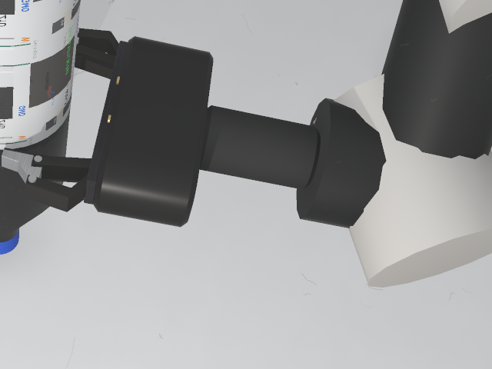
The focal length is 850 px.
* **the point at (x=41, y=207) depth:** 570 mm
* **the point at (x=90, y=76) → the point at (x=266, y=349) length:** 273 mm
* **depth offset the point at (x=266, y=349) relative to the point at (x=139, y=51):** 103 mm
